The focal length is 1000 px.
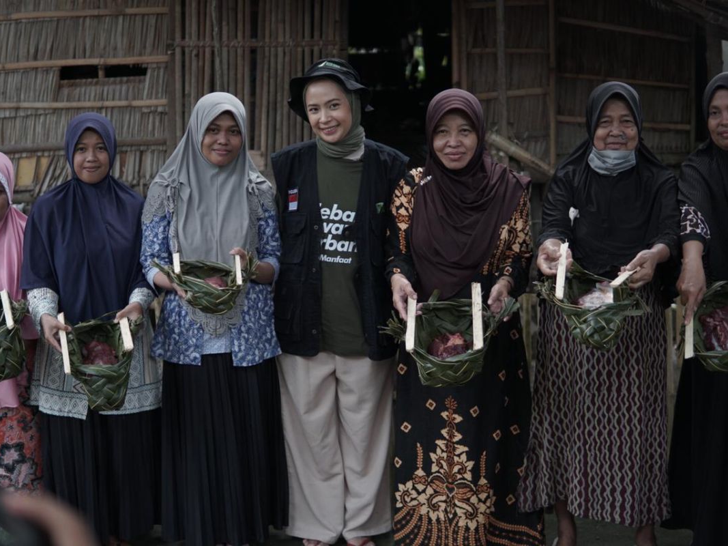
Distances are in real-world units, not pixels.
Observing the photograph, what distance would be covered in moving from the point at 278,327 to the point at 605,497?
1.62 meters

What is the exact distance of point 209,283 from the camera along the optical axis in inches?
164

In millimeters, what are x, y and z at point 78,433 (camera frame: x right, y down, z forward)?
(-1250, 704, 4368)

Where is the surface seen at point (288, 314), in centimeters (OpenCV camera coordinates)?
(-34, 19, 457)

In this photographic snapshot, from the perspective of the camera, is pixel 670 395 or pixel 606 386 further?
pixel 670 395

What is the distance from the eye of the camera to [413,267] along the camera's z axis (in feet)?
14.3

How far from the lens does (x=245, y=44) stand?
795cm

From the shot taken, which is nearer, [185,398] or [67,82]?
[185,398]

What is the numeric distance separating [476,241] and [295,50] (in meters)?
4.21

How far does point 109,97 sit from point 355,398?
4456 mm

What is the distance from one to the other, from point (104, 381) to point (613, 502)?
7.03ft

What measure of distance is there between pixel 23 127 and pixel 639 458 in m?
5.91

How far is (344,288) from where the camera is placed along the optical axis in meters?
4.55

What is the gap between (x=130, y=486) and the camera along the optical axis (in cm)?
444

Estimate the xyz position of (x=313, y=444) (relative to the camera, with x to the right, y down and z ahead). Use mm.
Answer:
(-235, 798, 4650)

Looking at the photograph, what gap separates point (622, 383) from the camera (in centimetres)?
412

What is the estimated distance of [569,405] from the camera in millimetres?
4233

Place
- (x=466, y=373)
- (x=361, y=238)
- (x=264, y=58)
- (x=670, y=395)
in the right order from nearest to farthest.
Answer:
(x=466, y=373)
(x=361, y=238)
(x=670, y=395)
(x=264, y=58)

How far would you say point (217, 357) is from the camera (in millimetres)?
4426

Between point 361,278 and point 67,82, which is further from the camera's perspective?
point 67,82

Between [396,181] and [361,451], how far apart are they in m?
1.26

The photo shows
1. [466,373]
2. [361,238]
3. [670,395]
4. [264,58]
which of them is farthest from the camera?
[264,58]

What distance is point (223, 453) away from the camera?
14.5 ft
